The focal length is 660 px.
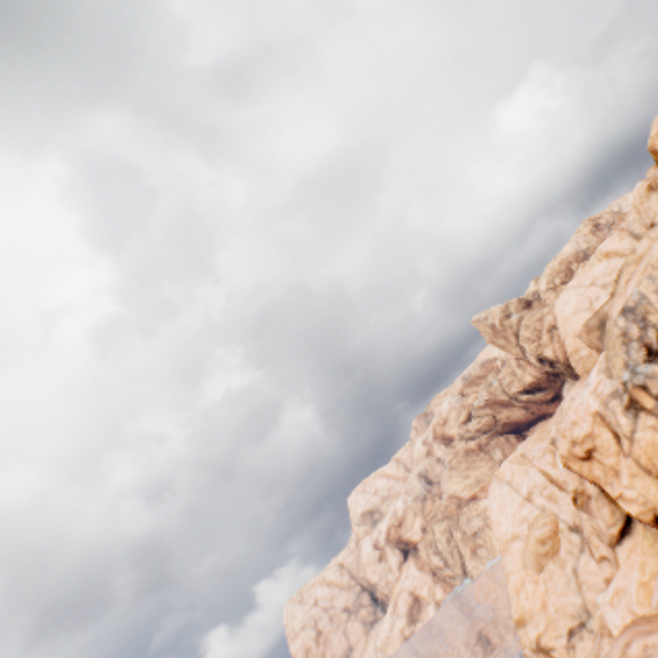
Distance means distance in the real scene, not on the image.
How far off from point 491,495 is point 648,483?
106ft

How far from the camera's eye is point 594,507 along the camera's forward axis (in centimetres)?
4614

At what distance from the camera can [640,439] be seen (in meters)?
38.0

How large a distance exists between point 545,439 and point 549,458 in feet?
5.58

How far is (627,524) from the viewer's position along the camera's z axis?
4413 centimetres

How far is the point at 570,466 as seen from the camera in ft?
148

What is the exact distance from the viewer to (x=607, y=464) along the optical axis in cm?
4196

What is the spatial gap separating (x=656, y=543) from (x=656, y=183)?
102 feet

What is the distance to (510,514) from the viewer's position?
66.4 metres

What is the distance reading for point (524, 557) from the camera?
63939 mm

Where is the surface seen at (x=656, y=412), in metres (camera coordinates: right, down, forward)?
(19.07, 4.71, 36.74)

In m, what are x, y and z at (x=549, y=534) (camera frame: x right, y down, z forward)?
(20.99, 18.87, 61.27)

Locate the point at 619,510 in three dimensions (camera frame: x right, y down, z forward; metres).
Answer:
(20.23, 12.22, 44.54)

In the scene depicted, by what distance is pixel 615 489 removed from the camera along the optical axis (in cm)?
4132

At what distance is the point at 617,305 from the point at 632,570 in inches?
684

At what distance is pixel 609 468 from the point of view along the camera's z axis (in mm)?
41966
